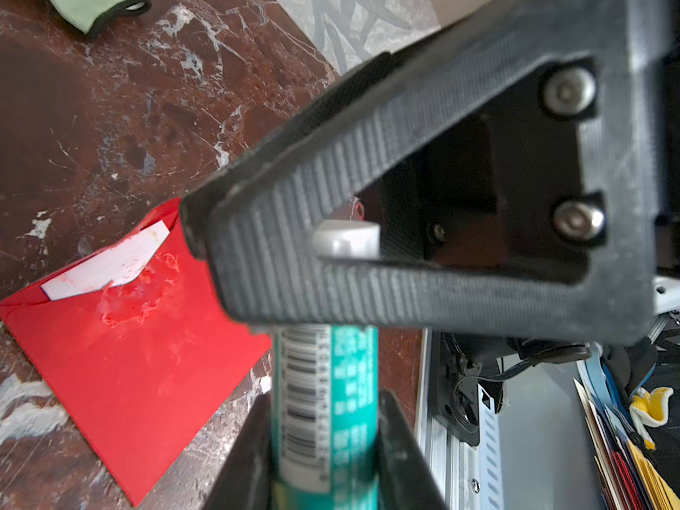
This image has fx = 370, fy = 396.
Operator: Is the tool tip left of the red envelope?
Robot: nope
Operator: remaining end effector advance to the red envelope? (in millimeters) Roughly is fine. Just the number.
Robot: 80
